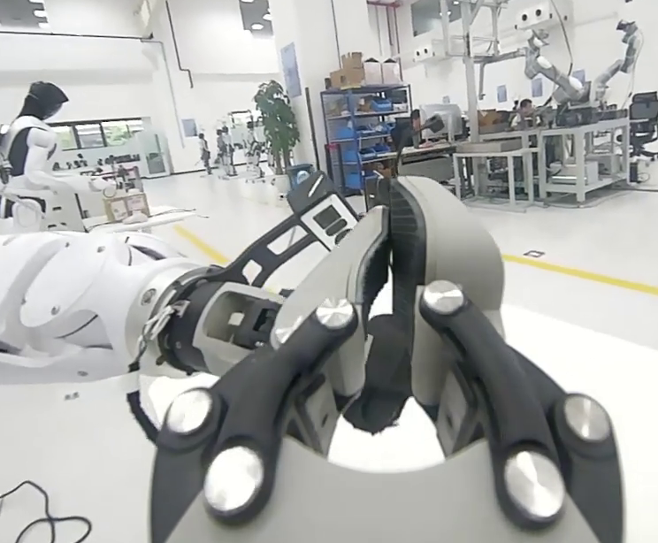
### What depth would a depth sensor at the camera report for point (571,245), in metres?
2.63 metres

### Is it point (44,104) or point (597,32) that's closer to the camera?
point (44,104)

### If I'm looking through this camera, how far away is point (137,31), in metres?
7.19 metres

### Check whether the distance from the camera to point (432,282) is below 0.05 metres. Return a boolean.
false

### Now determine: point (198,40) or point (332,23), which is farther from the camera?
point (198,40)

